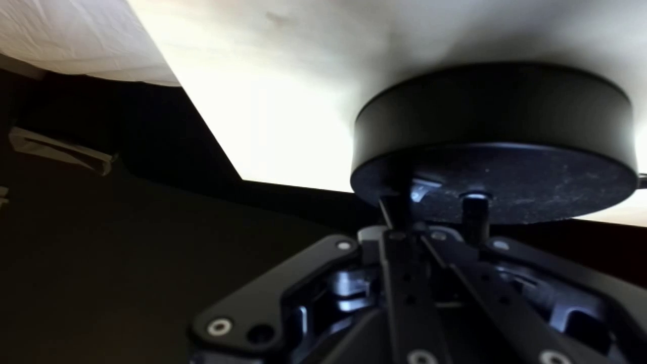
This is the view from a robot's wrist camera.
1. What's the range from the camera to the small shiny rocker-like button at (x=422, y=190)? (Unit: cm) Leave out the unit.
16.6
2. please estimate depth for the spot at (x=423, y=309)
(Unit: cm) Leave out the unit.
8.2
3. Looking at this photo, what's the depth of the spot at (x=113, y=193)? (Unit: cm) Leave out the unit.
204.7
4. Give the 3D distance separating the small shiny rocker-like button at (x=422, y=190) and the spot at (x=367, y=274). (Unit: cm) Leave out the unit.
5.9
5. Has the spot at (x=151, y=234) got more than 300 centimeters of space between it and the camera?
No
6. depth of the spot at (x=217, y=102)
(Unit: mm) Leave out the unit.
178
